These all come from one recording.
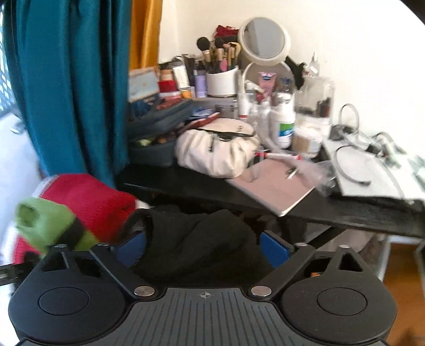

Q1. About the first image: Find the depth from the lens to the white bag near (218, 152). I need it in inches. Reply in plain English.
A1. Its depth is about 19.5 inches.

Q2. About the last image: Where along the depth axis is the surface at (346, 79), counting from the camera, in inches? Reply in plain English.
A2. Somewhere near 24.1 inches.

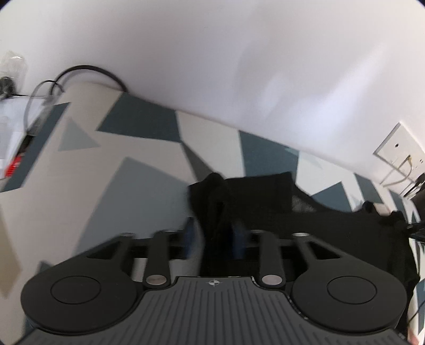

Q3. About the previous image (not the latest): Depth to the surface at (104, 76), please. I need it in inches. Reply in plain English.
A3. Roughly 16.2 inches.

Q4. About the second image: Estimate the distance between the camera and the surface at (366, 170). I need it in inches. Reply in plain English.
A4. I'd estimate 13.8 inches.

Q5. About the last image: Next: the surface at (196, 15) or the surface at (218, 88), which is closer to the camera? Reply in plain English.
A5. I'd say the surface at (196, 15).

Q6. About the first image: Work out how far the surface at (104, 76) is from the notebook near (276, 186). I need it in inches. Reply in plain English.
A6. Best guess: 20.8 inches.

